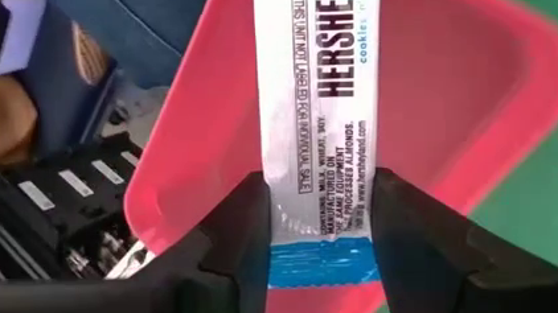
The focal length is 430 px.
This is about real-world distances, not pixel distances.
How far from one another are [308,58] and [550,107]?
0.273 feet

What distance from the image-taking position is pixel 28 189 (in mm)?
431

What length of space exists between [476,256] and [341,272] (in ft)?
0.149

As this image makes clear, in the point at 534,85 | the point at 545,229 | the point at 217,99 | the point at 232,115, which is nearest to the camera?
the point at 534,85

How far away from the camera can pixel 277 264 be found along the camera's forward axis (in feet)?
0.347

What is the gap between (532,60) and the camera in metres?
0.174

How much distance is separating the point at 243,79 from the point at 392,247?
17.0 centimetres

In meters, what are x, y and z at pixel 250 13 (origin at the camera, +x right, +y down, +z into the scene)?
(-0.014, -0.068, 0.200)

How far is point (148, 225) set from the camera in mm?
232

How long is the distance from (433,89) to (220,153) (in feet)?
0.436

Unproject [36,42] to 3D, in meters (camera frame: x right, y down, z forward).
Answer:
(-0.458, -0.214, 0.783)

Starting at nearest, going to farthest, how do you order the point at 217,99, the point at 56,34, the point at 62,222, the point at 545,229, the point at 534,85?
the point at 534,85 < the point at 545,229 < the point at 217,99 < the point at 62,222 < the point at 56,34

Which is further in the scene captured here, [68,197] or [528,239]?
[68,197]

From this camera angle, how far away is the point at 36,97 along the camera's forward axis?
2.698 ft

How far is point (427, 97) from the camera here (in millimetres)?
205

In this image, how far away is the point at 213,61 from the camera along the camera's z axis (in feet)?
0.668

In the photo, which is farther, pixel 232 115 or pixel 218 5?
pixel 232 115

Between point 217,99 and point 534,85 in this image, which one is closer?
point 534,85

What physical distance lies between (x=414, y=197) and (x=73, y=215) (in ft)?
1.356

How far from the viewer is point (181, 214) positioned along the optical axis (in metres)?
0.248

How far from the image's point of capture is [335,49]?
0.300ft

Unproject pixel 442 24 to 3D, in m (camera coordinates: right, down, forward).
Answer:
(0.074, -0.060, 0.192)

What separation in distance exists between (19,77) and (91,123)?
192 millimetres
